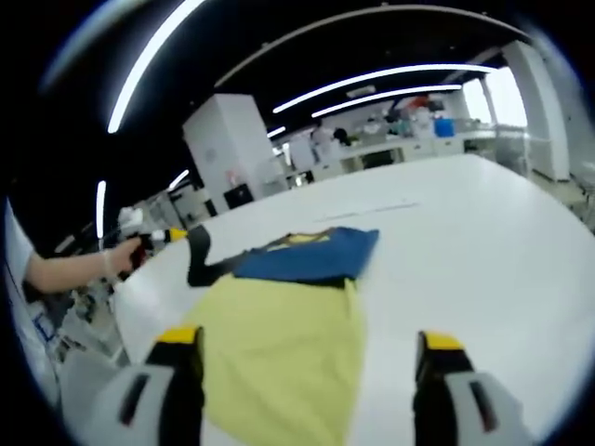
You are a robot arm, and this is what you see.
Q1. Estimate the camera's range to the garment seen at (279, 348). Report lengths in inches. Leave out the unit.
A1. 8.4

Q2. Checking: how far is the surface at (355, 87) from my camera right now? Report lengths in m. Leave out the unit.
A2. 4.574

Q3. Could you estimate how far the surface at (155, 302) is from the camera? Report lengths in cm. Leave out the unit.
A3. 46.7

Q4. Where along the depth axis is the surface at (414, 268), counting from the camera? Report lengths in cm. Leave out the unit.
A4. 25.1

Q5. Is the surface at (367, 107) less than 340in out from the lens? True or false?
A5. true

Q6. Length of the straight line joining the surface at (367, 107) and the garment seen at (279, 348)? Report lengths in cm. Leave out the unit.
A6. 733.2

